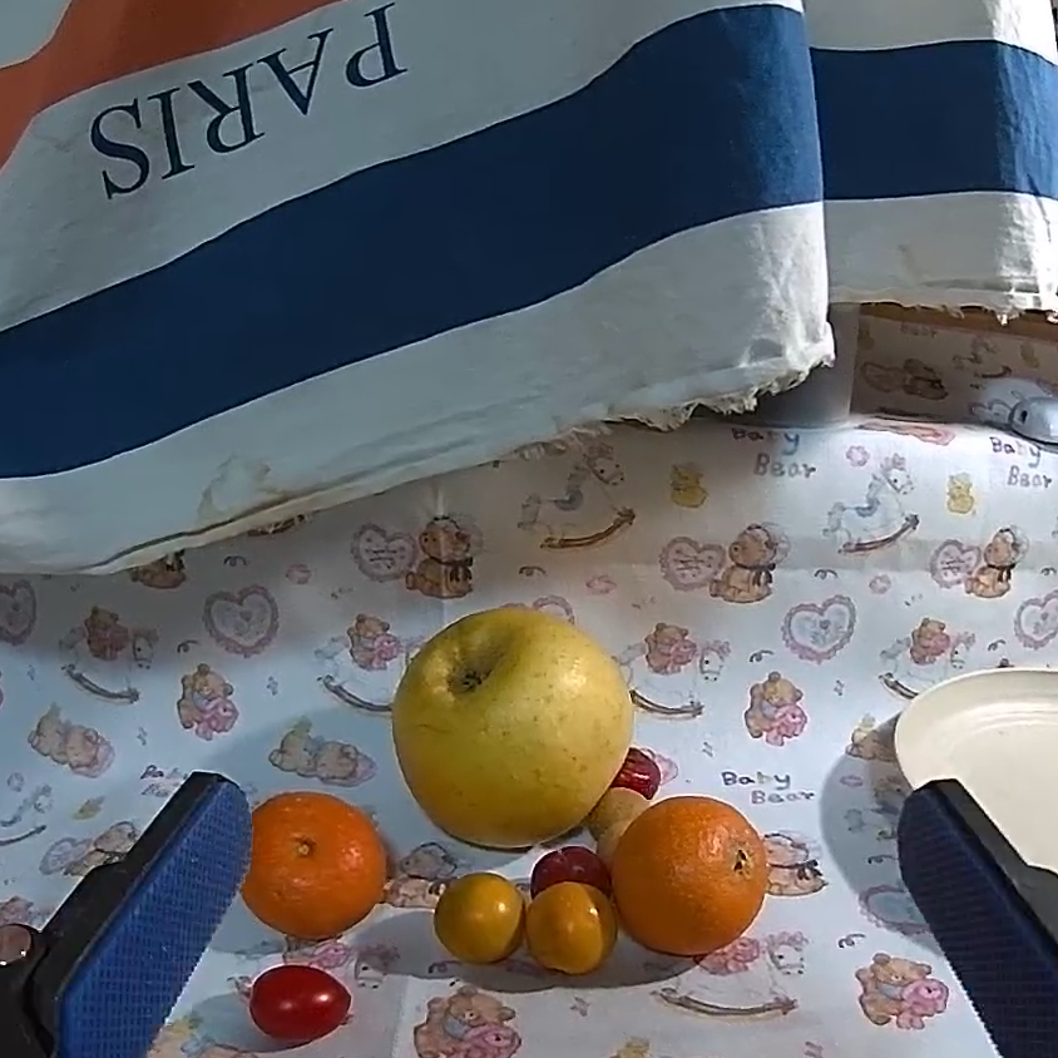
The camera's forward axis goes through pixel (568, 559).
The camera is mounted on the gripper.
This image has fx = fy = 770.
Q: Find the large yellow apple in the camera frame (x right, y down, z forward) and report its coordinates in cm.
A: (-1.8, 5.1, 24.0)
